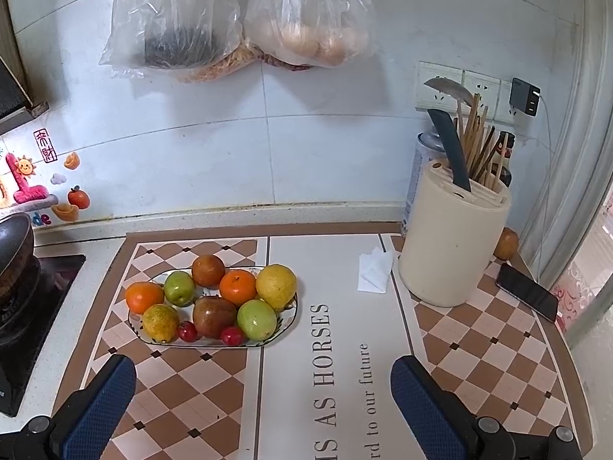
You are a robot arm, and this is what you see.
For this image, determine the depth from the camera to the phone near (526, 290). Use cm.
About 44.7 cm.

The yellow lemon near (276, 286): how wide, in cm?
About 6.2 cm.

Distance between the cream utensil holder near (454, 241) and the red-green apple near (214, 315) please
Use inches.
About 13.9 in.

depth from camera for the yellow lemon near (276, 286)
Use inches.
About 17.6 in.

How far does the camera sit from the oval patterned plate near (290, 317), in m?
About 0.456 m.

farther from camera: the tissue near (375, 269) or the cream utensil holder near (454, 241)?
The tissue.

